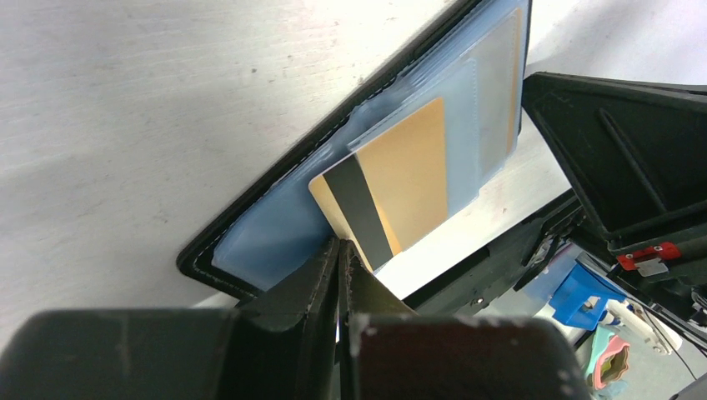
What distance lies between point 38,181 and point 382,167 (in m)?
0.098

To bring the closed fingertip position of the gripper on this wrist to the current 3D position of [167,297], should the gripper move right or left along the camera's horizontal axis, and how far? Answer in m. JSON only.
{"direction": "left", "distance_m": 0.056}

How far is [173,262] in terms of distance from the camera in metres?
0.113

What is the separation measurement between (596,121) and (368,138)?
106 mm

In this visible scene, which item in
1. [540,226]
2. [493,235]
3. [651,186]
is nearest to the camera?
[651,186]

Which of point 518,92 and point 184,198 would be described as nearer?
point 184,198

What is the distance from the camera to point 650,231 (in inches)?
5.75

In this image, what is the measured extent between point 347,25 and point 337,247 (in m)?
0.075

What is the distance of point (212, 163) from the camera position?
10.1 cm

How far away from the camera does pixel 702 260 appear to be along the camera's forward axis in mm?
134

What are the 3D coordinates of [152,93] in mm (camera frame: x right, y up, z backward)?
(-45, 25, -81)

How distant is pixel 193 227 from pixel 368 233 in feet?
0.235

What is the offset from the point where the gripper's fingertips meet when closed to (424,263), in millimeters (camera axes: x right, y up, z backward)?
(55, -23, -96)

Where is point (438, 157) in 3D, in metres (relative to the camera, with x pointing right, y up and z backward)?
(0.037, 0.020, -0.154)

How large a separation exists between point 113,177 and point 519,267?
44.2 centimetres

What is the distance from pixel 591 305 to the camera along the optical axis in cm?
87.7

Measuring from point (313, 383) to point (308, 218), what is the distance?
65mm

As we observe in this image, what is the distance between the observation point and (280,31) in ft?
0.296

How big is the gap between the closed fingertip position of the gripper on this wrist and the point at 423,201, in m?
0.046

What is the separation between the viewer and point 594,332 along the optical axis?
7.944 ft

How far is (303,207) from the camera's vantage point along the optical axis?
12.6cm

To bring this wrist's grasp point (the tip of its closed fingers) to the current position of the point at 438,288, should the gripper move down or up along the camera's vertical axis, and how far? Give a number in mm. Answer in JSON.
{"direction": "down", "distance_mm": 54}

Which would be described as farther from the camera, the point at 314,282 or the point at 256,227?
the point at 256,227

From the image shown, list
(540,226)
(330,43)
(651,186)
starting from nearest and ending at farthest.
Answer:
(330,43), (651,186), (540,226)

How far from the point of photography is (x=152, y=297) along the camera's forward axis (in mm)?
115

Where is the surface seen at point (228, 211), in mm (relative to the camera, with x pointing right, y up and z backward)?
(-39, -2, -114)

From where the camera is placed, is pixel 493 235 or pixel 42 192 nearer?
pixel 42 192
